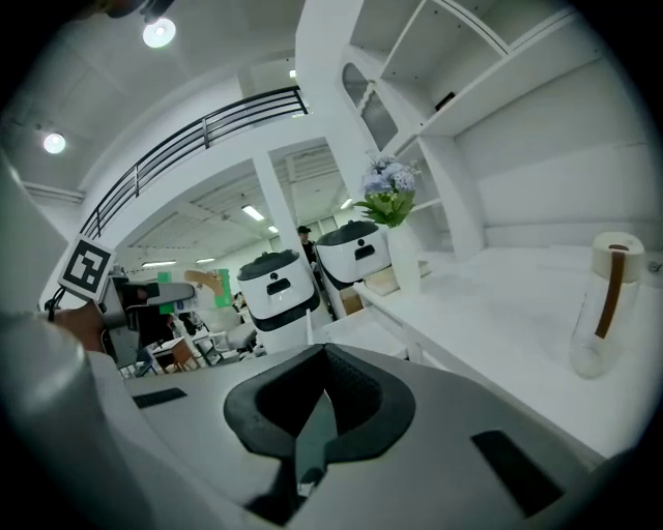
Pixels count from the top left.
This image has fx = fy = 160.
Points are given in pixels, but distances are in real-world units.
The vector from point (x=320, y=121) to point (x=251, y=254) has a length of 364.4 cm.
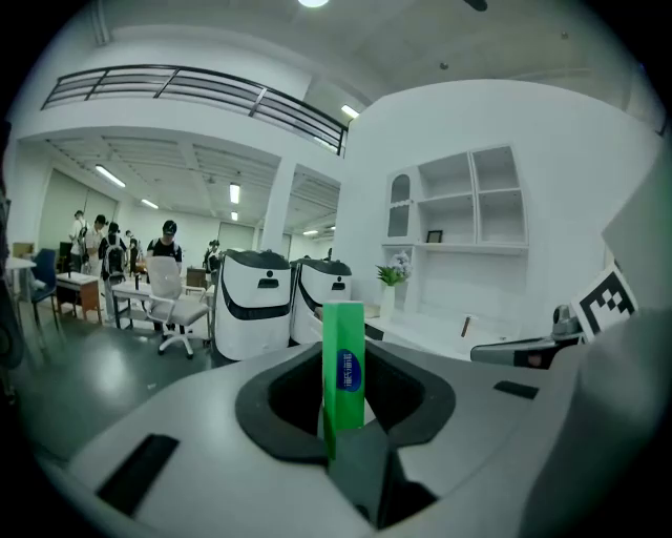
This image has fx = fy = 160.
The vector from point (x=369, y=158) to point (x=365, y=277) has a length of 158.3 cm.
